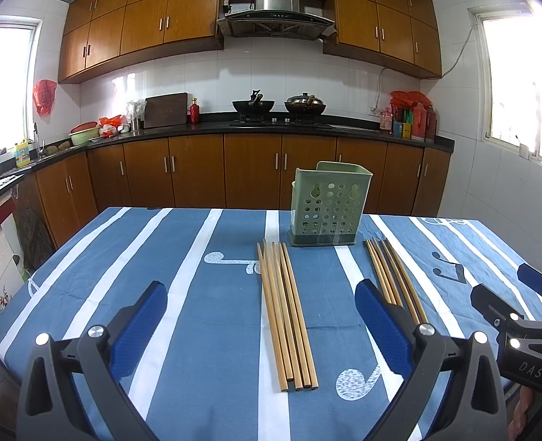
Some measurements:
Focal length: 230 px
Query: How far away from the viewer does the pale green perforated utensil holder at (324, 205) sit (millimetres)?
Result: Close to 380 millimetres.
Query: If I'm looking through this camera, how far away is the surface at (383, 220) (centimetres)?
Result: Approximately 53.4 centimetres.
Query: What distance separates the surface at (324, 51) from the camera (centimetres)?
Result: 157.0 centimetres from the camera.
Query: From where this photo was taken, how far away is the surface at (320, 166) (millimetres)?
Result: Estimated at 412 millimetres.
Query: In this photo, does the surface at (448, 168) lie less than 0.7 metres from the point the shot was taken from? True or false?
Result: False.
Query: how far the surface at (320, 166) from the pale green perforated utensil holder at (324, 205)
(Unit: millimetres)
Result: 82 millimetres or so.
